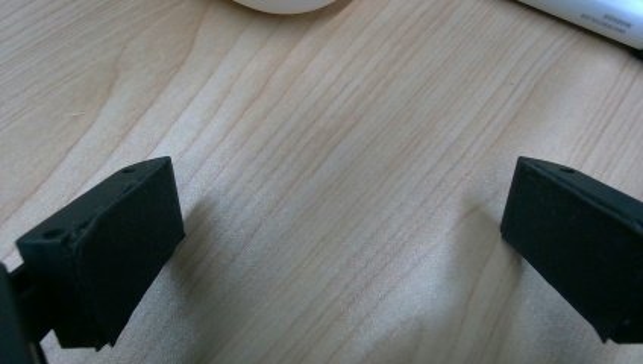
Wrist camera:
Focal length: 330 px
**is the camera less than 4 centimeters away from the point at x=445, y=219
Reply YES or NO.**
NO

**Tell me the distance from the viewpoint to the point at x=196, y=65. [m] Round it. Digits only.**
0.12

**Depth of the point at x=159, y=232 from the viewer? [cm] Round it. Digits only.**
7

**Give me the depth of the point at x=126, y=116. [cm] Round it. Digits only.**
11

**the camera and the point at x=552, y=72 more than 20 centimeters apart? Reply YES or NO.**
NO

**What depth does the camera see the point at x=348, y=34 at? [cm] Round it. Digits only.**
12

